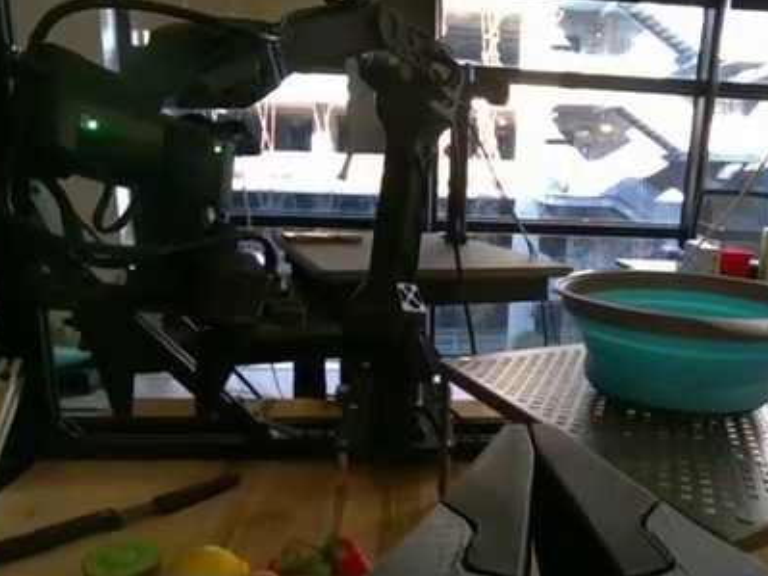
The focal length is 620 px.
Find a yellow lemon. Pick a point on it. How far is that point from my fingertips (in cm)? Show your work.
Where the fingertips would meet: pixel (538, 443), depth: about 10.9 cm
Yellow lemon: pixel (206, 563), depth: about 41.4 cm
Ahead = object depth - fingertip depth = 41.4 - 10.9 = 30.5 cm
Right of the fingertips: about -19.2 cm
Down from the fingertips: about 13.2 cm
Distance = sqrt(ahead^2 + right^2 + down^2) = sqrt(30.5^2 + (-19.2)^2 + 13.2^2) = 38.4 cm
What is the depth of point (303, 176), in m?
3.087
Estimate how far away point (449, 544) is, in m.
0.064
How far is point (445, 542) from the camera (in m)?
0.064
